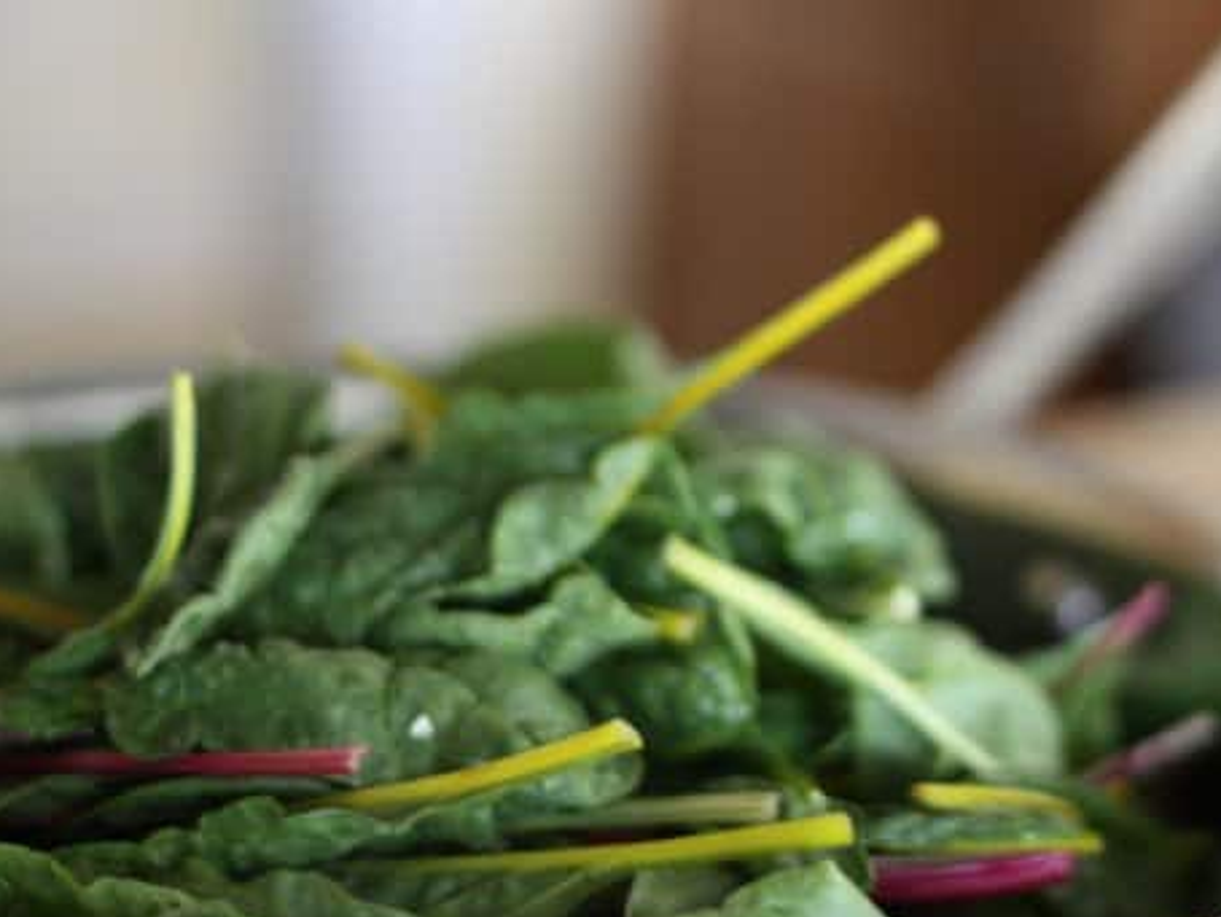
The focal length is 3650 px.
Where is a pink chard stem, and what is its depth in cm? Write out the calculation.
Pixel: (966, 878)
Edge pixels: (875, 886), (1074, 867)
Apparent span = sqrt((1074 - 875)^2 + (886 - 867)^2) = 200 px
Real span ≈ 3.4 cm
Distance = focal length * real span / apparent span = 3650 * 3.4 / 200 = 62.0 cm
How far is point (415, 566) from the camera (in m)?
0.63
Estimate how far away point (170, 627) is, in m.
0.60
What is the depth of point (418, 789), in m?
0.59
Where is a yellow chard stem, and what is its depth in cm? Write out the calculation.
Pixel: (649, 848)
Edge pixels: (359, 869), (853, 832)
Apparent span = sqrt((853 - 359)^2 + (869 - 832)^2) = 495 px
Real span ≈ 8.1 cm
Distance = focal length * real span / apparent span = 3650 * 8.1 / 495 = 59.7 cm
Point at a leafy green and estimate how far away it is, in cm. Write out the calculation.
Pixel: (348, 711)
Edge pixels: (106, 695), (584, 722)
Apparent span = sqrt((584 - 106)^2 + (722 - 695)^2) = 479 px
Real span ≈ 7.9 cm
Distance = focal length * real span / apparent span = 3650 * 7.9 / 479 = 60.2 cm
